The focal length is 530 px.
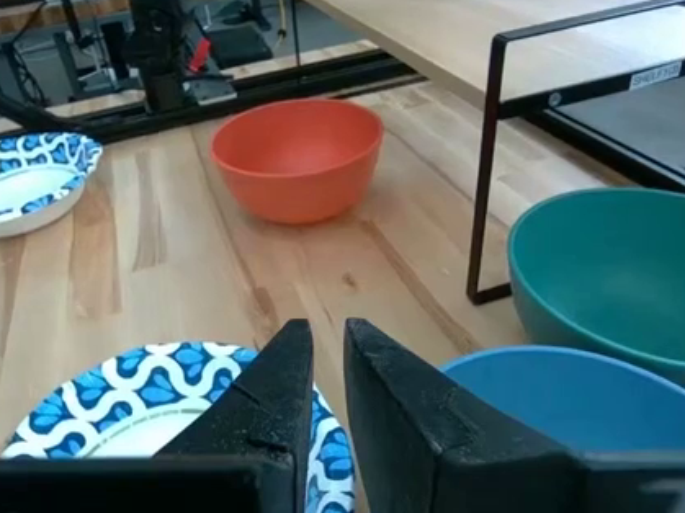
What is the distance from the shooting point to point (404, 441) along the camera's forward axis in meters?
0.069

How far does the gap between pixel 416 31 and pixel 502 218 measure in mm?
166

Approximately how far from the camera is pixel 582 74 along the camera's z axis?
11.90 inches

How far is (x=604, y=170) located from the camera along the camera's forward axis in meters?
0.505

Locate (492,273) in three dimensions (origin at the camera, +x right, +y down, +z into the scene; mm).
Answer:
(108, 13, 402)

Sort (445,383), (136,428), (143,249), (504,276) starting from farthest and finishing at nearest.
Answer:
(143,249) → (504,276) → (136,428) → (445,383)

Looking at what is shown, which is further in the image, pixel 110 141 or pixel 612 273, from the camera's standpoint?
pixel 110 141

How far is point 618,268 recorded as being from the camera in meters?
0.357

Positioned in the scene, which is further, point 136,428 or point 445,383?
point 136,428

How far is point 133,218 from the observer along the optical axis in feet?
1.626

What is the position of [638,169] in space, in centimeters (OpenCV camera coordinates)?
(25.3, -7.5, 48.3)

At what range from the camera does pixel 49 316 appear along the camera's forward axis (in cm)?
39.0

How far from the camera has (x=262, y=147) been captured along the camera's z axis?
1.667 ft

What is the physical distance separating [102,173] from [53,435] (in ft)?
1.248

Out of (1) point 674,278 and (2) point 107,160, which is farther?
(2) point 107,160

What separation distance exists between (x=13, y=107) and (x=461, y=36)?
20.19 inches

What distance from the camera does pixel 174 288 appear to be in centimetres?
40.9

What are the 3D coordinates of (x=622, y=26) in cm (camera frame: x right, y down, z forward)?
(17.8, -14.7, 35.8)

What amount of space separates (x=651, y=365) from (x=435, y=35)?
26.0 centimetres

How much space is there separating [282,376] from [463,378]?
0.181 m

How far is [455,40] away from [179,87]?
15.83 inches

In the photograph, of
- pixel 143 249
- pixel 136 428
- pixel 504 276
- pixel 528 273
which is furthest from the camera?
pixel 143 249

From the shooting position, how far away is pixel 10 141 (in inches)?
22.24
